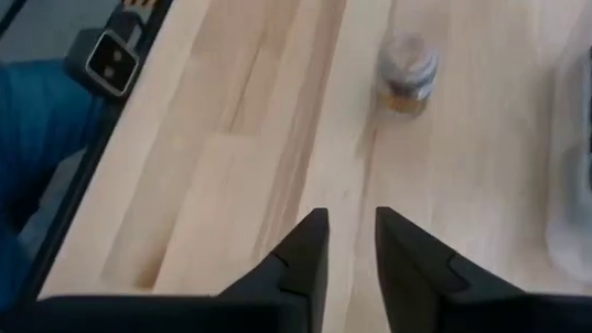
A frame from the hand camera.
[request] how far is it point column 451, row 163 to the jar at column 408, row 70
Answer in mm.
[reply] Approx. 76 mm
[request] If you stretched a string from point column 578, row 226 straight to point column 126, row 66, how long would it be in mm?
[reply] Approx. 375 mm
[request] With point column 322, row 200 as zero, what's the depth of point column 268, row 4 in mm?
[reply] Approx. 84 mm
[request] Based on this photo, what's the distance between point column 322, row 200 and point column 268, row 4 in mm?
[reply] Approx. 206 mm
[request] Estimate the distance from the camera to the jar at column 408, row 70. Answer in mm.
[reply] Approx. 233 mm
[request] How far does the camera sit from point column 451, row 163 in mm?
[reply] Approx. 253 mm
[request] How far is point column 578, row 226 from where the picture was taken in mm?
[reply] Approx. 218 mm
